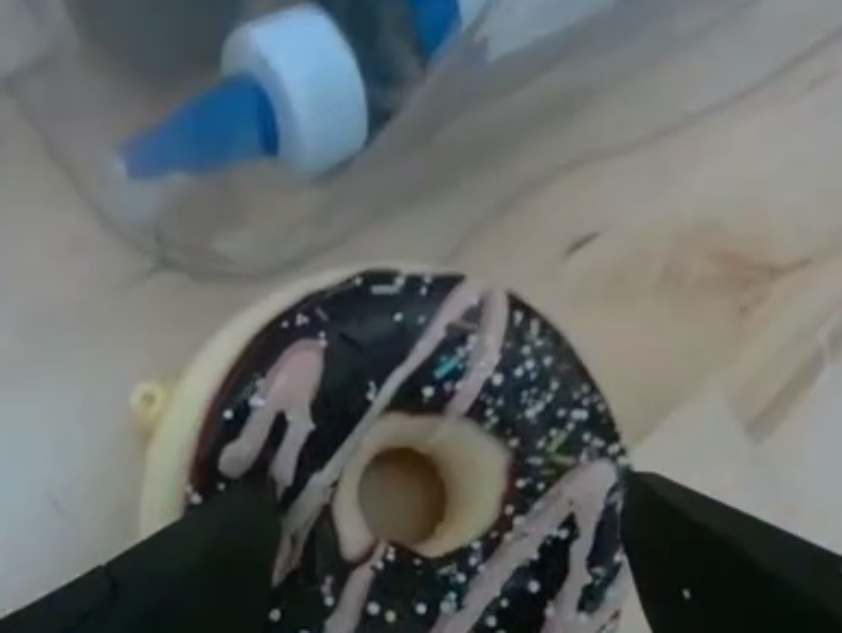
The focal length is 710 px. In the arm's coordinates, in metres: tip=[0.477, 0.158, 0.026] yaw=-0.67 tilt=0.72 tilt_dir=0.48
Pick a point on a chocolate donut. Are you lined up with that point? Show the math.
Chocolate donut: at (413, 494)
Going straight down, the gripper lands at: (444, 508)
Offset right in the image ≈ -0.004 m
Offset up in the image ≈ 0.002 m
Image right, in the arm's axes = (cos(yaw), sin(yaw)) = (cos(-0.67), sin(-0.67)) = (0.784, -0.621)
Image up, in the arm's axes = (-sin(yaw), cos(yaw)) = (0.621, 0.784)
Move = offset right × image right + offset up × image up = -0.004 × (0.784, -0.621) + 0.002 × (0.621, 0.784) = (-0.002, 0.004) m
New position = tip + move = (0.477, 0.158) + (-0.002, 0.004) = (0.475, 0.162) m
Length of the move = √((-0.002)² + 0.004²) = 0.004 m
Lined up (within 0.02 m)? 0.004 < 0.02, so yes
